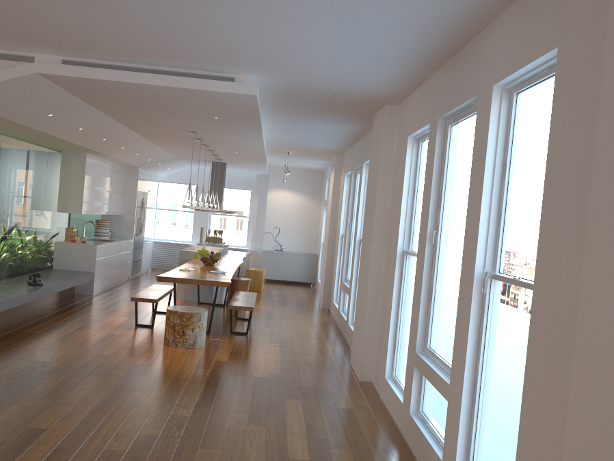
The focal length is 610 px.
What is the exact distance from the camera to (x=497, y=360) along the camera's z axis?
3.02 meters

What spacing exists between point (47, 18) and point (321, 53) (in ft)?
6.07

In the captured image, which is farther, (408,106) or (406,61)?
(408,106)

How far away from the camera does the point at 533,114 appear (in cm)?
296

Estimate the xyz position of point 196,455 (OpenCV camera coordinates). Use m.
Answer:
(-0.69, 1.41, 3.78)

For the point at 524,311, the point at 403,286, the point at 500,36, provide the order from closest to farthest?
1. the point at 524,311
2. the point at 500,36
3. the point at 403,286

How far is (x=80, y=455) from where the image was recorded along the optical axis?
11.9ft

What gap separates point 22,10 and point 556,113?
3.34 meters

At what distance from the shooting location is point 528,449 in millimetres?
2414

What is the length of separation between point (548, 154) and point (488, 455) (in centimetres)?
153

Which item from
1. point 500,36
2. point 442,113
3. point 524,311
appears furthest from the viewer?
point 442,113

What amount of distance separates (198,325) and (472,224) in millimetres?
4115

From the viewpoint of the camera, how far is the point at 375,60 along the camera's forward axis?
4.34m

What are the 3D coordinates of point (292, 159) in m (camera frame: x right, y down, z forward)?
(-0.30, -1.43, 12.27)

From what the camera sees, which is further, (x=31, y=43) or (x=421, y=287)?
(x=31, y=43)

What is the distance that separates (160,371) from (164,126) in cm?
327

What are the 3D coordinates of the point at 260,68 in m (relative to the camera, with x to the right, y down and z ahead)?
(-0.37, -1.30, 4.90)

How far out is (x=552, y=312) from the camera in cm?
232

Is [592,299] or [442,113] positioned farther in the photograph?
[442,113]

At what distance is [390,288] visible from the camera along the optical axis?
544 centimetres

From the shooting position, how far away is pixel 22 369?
530 cm

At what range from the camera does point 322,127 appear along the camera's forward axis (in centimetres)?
768

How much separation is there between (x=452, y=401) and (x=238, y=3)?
2.55m
